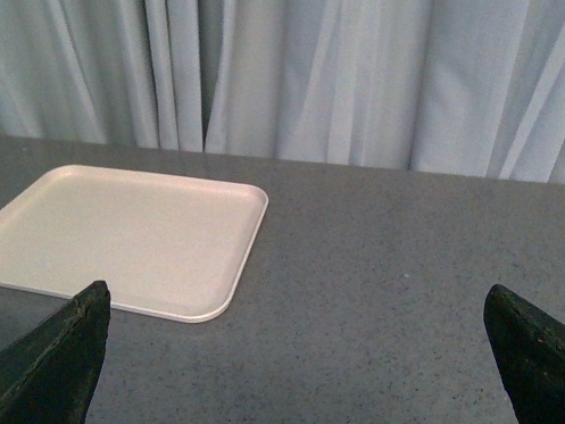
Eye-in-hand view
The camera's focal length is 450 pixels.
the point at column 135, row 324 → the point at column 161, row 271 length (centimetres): 7
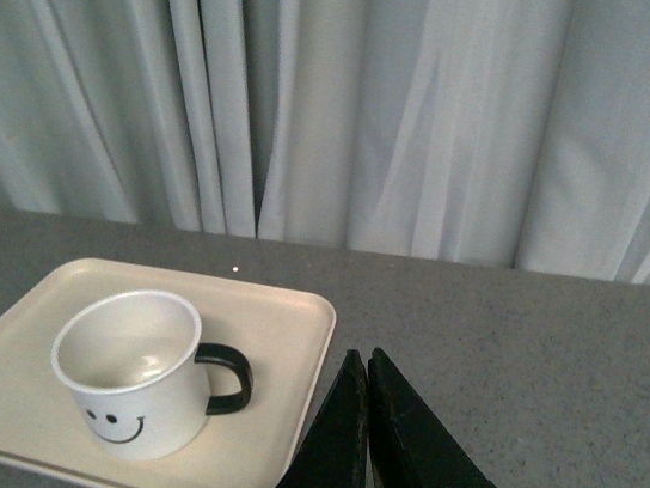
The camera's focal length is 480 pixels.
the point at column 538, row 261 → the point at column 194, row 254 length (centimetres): 39
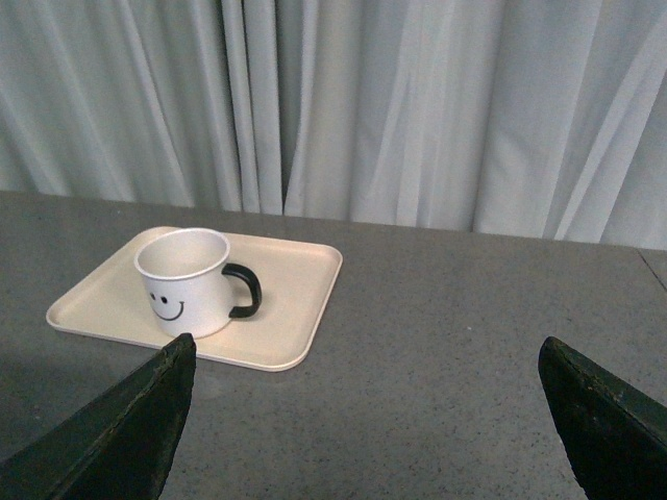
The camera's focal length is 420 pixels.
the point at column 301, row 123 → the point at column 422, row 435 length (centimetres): 43
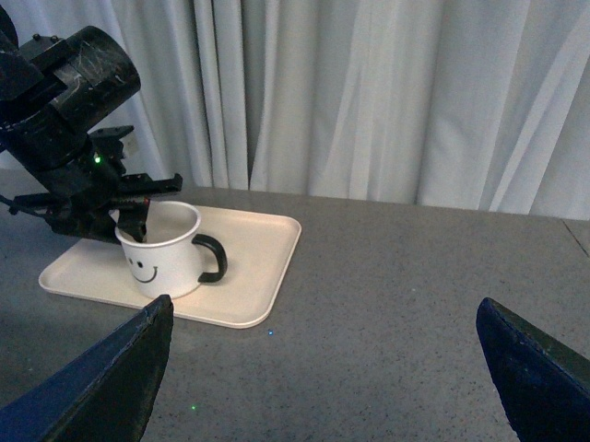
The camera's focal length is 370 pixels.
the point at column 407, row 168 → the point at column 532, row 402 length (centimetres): 58
